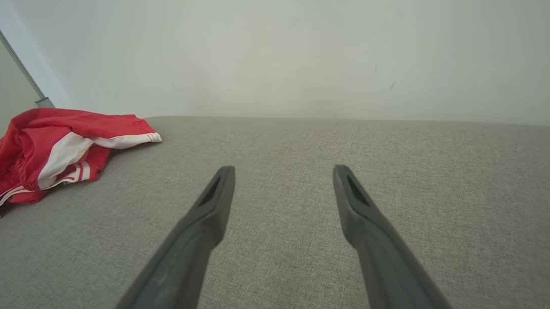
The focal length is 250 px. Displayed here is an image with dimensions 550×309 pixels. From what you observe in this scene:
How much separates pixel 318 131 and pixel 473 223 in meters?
0.207

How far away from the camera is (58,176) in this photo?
340 mm

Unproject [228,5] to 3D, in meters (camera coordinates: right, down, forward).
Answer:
(-0.093, -0.301, 0.493)

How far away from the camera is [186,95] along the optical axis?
678 millimetres

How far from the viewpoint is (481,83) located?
379 millimetres

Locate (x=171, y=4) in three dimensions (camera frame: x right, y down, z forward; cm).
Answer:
(-22.8, -33.3, 54.6)

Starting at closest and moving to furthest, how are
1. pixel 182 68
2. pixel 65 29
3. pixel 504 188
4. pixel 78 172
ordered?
pixel 504 188, pixel 78 172, pixel 182 68, pixel 65 29

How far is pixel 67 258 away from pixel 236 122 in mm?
274

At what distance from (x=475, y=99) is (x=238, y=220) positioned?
442mm

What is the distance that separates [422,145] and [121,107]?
2.888 feet

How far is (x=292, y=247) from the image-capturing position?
0.195 meters

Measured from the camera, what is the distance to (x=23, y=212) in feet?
1.101

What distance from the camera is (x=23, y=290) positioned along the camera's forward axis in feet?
0.762

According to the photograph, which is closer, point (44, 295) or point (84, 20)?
point (44, 295)

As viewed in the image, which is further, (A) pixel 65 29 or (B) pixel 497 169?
(A) pixel 65 29

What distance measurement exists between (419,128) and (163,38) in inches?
23.74

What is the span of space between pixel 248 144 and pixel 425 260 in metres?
0.242

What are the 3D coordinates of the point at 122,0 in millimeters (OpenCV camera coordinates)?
(-369, -373, 597)

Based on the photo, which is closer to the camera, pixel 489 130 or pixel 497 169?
pixel 497 169

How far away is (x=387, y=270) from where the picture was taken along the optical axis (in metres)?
0.063

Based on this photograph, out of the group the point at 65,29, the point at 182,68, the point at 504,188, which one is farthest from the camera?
the point at 65,29

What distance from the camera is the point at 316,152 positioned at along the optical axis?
29.3 cm

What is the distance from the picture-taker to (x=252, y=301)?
0.171 meters
